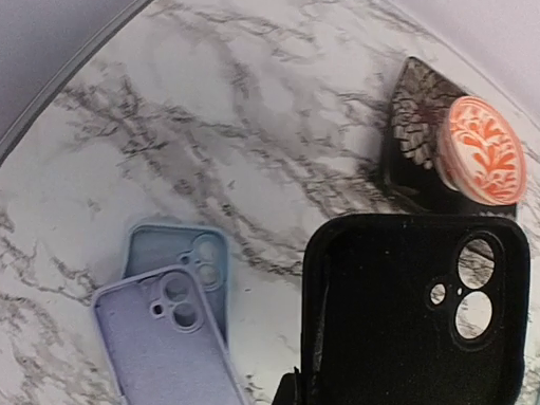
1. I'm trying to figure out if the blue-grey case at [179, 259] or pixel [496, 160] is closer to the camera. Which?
the blue-grey case at [179, 259]
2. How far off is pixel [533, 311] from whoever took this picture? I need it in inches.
13.2 inches
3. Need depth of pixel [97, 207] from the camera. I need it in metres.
0.245 metres
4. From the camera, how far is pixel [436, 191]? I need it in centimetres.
32.7 centimetres
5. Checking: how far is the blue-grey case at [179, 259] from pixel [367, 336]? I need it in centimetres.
17.5 centimetres
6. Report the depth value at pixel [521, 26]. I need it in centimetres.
37.2 centimetres
